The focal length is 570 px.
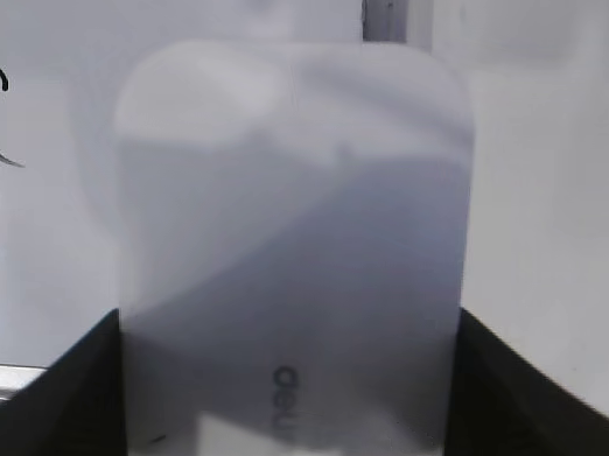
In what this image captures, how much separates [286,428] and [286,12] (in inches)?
7.43

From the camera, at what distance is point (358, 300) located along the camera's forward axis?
0.106m

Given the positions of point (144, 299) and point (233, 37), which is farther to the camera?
point (233, 37)

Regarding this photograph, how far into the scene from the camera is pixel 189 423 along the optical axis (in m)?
0.111

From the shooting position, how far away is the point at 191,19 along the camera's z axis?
0.250 meters

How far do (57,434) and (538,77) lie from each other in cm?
23.7

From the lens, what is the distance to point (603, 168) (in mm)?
250

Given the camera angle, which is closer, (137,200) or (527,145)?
(137,200)

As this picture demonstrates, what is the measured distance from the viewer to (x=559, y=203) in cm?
25.2

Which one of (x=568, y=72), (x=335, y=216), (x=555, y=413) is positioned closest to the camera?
(x=555, y=413)

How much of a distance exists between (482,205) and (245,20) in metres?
0.131

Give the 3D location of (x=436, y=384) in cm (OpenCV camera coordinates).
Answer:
(2.4, 2.9, 10.7)

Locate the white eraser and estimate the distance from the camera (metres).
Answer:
(293, 231), 0.103 metres

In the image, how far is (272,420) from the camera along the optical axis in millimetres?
111

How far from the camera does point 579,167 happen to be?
0.250 m

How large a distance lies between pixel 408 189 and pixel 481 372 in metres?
0.033

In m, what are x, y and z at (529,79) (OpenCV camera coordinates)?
(0.096, -0.064, 0.249)

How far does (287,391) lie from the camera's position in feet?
0.359
